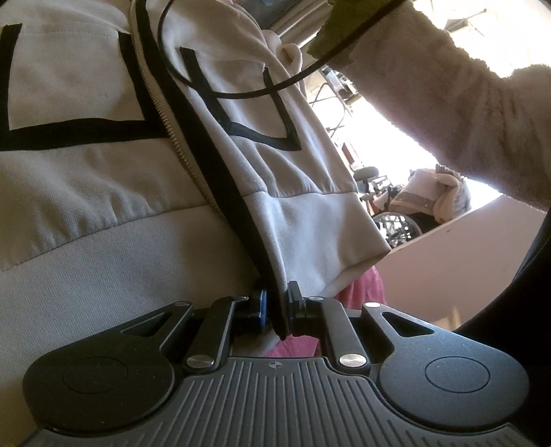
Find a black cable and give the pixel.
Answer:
[262,91]

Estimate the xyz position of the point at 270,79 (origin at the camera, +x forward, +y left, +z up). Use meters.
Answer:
(0.251, 0.003, 0.162)

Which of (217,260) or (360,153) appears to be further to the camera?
(360,153)

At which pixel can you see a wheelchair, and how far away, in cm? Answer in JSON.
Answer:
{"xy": [396, 224], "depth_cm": 168.4}

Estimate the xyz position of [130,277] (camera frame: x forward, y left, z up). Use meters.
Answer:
(0.095, 0.059, -0.020)

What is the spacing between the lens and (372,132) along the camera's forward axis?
2.722 m

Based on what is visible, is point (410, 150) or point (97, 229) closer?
point (97, 229)

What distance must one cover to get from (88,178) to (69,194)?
1.4 cm

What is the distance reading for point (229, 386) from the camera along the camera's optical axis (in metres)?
0.053

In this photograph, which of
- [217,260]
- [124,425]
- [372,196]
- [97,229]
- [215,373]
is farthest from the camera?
[372,196]

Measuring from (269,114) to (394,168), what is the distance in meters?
2.880

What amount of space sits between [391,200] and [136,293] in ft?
5.629

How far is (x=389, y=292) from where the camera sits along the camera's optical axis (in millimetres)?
1218

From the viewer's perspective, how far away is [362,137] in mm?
2798

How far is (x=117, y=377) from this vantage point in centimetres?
5.0

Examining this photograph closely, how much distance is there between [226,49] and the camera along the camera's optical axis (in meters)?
0.219

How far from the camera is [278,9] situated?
1.274 meters

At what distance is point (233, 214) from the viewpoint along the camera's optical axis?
142 mm

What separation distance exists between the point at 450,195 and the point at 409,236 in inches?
16.19

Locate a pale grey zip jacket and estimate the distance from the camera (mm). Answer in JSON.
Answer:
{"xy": [103, 213], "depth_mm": 94}
